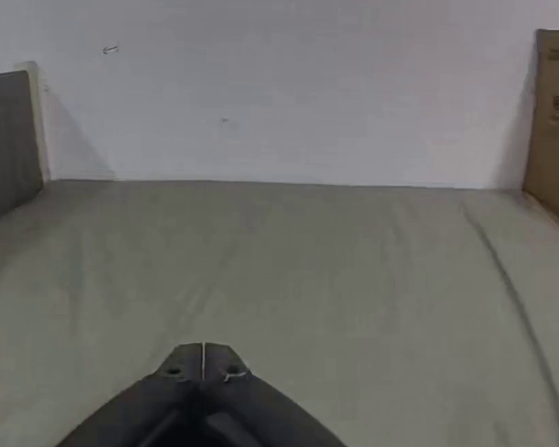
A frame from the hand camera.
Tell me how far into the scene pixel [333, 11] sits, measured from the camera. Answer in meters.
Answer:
0.908 m.
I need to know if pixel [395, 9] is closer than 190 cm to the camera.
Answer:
Yes.
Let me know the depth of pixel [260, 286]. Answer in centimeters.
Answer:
61.0 cm.
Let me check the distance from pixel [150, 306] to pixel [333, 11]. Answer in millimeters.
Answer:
836 mm.
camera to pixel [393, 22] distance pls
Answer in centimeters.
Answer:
91.9 cm.
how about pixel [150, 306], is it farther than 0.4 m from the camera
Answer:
Yes.
